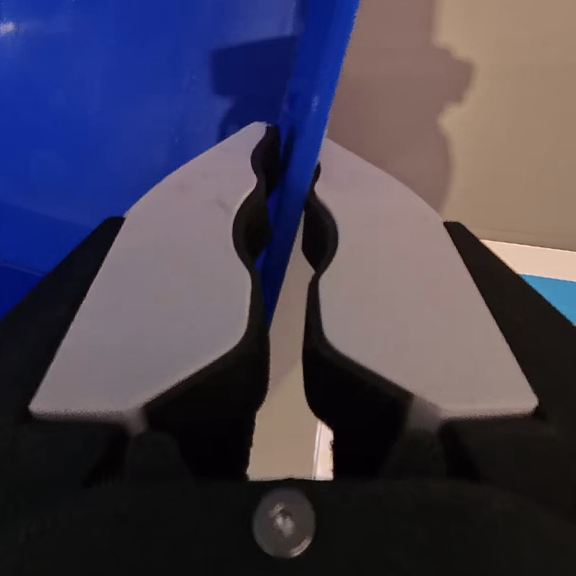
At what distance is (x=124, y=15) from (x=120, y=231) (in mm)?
122

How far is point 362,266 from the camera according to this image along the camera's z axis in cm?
8.7

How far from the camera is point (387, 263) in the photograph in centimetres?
8.8

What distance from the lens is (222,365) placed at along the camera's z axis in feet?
0.244

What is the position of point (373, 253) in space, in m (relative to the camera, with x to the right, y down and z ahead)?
(0.015, -0.007, 0.090)

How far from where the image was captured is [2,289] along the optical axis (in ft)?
0.738

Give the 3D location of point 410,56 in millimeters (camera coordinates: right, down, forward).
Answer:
(45, -86, 177)

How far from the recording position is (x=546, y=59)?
17.2 cm

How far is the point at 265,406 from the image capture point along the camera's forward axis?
0.276 m

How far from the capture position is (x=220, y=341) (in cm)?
7.7

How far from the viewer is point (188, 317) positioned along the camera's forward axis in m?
0.080

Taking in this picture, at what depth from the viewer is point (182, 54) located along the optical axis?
0.176 metres

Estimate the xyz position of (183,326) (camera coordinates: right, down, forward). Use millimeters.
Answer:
(-15, 4, 79)
